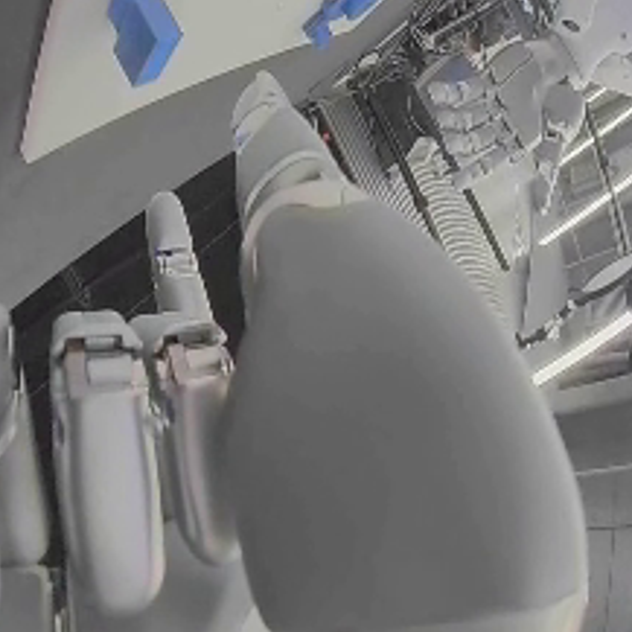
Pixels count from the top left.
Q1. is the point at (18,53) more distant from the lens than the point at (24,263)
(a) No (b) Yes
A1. a

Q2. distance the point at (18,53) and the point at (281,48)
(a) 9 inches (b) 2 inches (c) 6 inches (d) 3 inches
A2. a

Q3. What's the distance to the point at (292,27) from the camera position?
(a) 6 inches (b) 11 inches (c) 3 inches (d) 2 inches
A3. b

